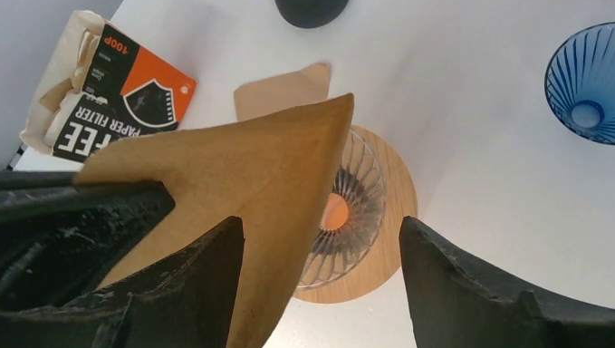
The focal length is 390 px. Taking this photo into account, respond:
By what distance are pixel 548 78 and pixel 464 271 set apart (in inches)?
10.27

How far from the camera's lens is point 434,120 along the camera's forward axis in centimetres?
38.7

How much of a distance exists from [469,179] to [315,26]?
244 millimetres

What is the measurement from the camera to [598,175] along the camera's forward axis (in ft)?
1.080

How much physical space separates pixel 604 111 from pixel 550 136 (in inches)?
1.80

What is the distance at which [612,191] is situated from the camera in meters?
0.323

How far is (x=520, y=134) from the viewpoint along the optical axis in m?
0.358

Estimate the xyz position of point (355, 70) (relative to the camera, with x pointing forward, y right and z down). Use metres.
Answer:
(0.427, 0.053, -0.113)

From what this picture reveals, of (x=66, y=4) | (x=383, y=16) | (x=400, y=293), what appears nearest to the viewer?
(x=400, y=293)

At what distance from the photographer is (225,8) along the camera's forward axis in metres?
0.504

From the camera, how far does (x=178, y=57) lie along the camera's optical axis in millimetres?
510

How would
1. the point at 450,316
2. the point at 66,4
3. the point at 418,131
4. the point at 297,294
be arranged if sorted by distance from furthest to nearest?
the point at 66,4 > the point at 418,131 > the point at 297,294 > the point at 450,316

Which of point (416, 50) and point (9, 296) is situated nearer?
point (9, 296)

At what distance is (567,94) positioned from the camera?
31.6cm

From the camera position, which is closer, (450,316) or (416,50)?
(450,316)

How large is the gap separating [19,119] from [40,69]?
0.278ft

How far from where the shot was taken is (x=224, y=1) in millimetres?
507

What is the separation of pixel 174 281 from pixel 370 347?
31.8 centimetres

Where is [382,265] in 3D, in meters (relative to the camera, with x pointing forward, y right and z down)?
(0.237, 0.046, 0.056)

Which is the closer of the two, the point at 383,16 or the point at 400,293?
the point at 400,293

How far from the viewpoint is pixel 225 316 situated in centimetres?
12.0

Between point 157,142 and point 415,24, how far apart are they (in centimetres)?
37.2

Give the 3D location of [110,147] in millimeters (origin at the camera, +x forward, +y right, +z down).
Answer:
(117, -58, -8)
